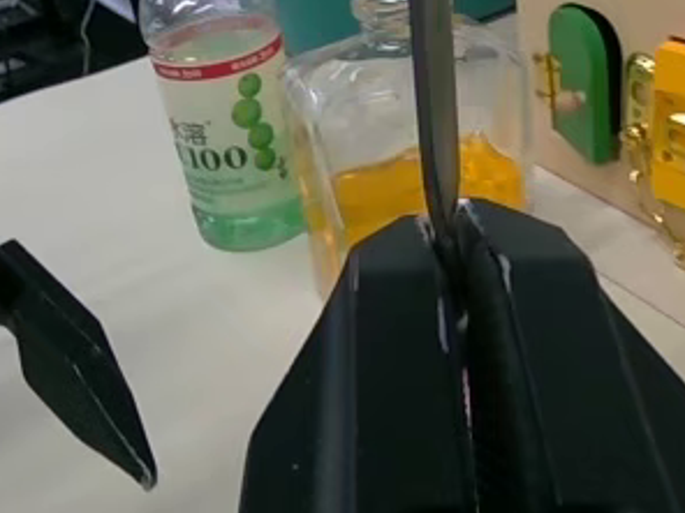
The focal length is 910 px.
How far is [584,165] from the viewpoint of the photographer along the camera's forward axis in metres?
0.454

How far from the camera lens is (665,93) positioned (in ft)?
1.237

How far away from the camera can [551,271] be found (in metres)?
0.077

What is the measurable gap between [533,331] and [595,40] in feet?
1.198

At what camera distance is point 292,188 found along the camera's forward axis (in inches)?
18.52

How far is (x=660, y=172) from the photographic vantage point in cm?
39.7

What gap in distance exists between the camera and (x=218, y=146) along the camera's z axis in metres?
0.442

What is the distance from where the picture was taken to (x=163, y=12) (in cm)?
41.5

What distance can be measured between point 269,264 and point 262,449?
0.393 metres

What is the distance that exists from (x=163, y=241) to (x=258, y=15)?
0.139 meters

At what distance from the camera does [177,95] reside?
0.435 metres

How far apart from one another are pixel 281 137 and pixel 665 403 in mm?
395

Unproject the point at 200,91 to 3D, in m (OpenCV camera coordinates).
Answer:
(-0.067, -0.079, 0.427)

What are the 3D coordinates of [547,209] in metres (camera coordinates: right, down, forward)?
(0.104, -0.024, 0.459)

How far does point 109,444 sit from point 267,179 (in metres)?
0.251

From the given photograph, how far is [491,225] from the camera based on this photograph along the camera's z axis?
0.276 ft

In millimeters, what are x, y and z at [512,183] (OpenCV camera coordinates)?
(72, -31, 381)
